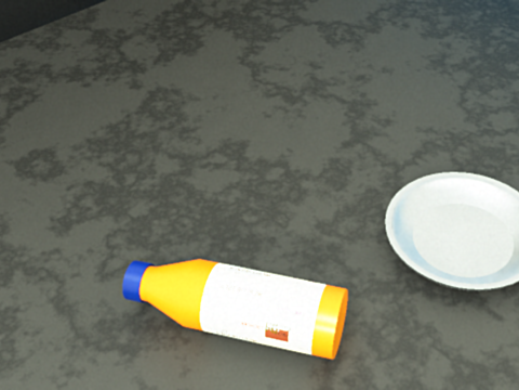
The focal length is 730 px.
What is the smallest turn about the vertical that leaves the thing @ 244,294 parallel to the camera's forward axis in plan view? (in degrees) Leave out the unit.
70

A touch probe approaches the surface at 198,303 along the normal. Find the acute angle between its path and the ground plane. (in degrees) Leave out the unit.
39

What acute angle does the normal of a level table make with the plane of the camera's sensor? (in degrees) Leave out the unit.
44

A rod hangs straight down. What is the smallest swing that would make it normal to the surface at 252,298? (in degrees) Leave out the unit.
25

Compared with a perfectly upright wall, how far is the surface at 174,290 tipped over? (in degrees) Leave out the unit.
46

